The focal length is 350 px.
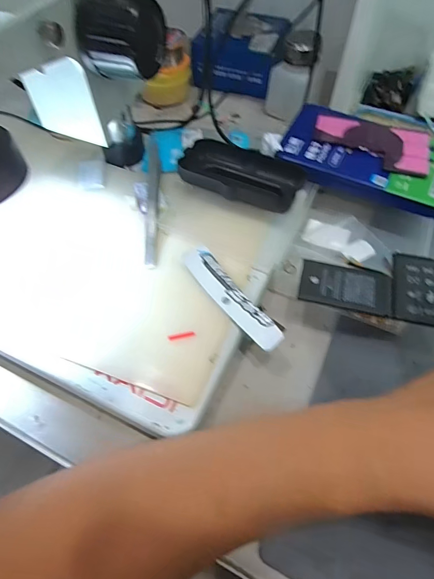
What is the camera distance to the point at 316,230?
333 mm

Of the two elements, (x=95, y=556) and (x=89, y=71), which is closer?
(x=95, y=556)

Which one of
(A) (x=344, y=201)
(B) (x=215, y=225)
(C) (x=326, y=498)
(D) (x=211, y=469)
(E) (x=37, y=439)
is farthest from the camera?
(A) (x=344, y=201)

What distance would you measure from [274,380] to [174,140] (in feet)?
0.856

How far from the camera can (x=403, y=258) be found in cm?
27.6

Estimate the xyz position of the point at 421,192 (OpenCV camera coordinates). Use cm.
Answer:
(17.3, -8.2, 29.9)

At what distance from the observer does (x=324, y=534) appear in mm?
205

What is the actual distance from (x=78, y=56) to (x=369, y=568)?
0.356 metres

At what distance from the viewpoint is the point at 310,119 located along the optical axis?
349 mm

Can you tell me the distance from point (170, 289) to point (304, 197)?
0.160 meters

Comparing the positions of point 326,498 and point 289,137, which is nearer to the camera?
point 326,498

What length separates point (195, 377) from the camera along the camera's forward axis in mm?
236

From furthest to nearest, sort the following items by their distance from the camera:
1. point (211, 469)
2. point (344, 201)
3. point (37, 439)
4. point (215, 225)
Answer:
point (344, 201) → point (215, 225) → point (37, 439) → point (211, 469)

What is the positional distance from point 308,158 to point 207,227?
4.58 inches

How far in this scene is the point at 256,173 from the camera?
0.327 metres

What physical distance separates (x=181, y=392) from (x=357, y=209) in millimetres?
250

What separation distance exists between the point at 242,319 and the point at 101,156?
0.769ft

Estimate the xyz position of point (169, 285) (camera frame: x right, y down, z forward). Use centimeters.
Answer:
(-3.7, -0.3, 27.5)

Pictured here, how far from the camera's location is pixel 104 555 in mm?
158

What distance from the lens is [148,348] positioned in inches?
9.68

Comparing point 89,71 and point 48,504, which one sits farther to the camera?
point 89,71

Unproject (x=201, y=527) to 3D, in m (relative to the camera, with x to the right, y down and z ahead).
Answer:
(-0.007, 0.104, 0.154)

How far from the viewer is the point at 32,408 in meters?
0.249
